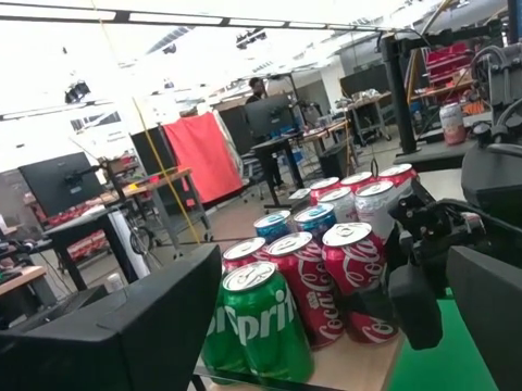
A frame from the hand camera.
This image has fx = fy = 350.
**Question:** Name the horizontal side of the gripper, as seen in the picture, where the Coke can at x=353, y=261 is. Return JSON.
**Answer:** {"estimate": "right"}

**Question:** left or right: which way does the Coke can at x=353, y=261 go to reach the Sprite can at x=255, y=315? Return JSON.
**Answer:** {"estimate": "left"}

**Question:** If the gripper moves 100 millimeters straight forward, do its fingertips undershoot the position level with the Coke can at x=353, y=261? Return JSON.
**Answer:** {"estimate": true}

